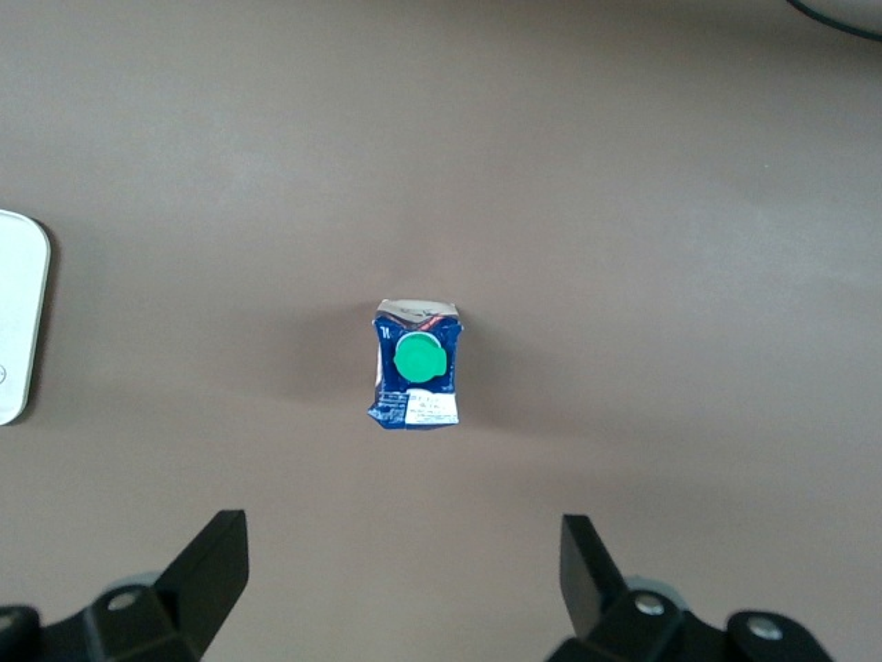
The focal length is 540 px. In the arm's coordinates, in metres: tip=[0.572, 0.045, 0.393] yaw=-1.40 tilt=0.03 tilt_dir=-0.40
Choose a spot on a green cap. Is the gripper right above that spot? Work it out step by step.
Green cap: at (421, 357)
Where the gripper would land: (421, 395)
Offset right in the picture ~ 0.000 m
Offset up in the picture ~ 0.025 m
Picture right, in the arm's axes = (cos(yaw), sin(yaw)) = (cos(-1.40), sin(-1.40)) = (0.170, -0.985)
Picture up, in the arm's axes = (-sin(yaw), cos(yaw)) = (0.985, 0.170)
Move = offset right * picture right + offset up * picture up = 0.000 * (0.170, -0.985) + 0.025 * (0.985, 0.170) = (0.025, 0.004) m
Target = tip + move = (0.572, 0.045) + (0.025, 0.004) = (0.597, 0.049) m
Length of the move = sqrt(0.025**2 + 0.004**2) = 0.025 m
Lined up (within 0.02 m)? 0.025 >= 0.02, so no
